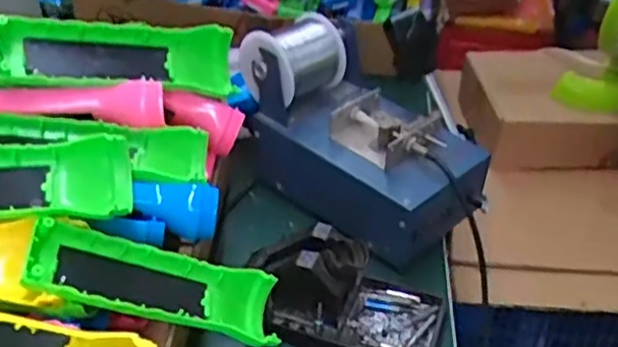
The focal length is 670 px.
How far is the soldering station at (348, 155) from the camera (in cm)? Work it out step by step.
Edge pixels: (242, 41), (481, 208)
Actual size ≈ 25.1 cm
Apparent size = sqrt((481 - 242)^2 + (208 - 41)^2) = 292 px
Depth = focal length * actual size / apparent size = 670 * 25.1 / 292 = 57.6 cm
